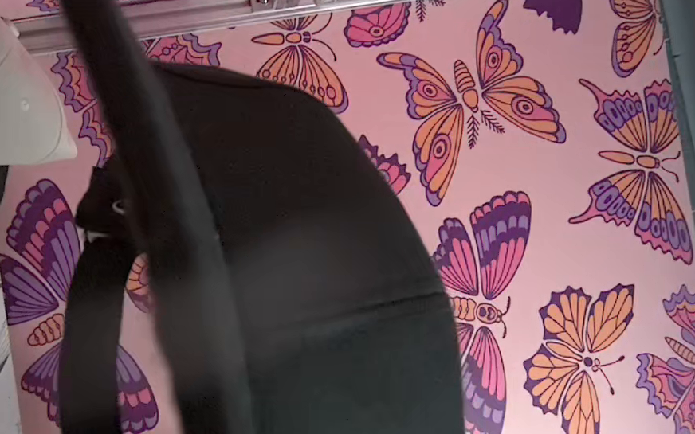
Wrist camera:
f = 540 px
Guess how far point <589, 307> is from the lens. Roughly is fine. Tell me briefly.
Depth: 801 mm.
If I'm looking through this camera, how far away is point <570, 392>? Roughly is fine. Tell me briefly.
The depth is 792 mm.
please estimate depth for point <5, 395>
Roughly is fine. Tell me briefly.
536 mm.
Taking depth into account, what's the distance between point <589, 307> and point <5, 395>? Roughly is fine. Tell me briefly.
745 mm or so.
Please tell me the depth of point <530, 226> as seen from the camera. Roughly is fine. Tell me briefly.
Looks like 782 mm.
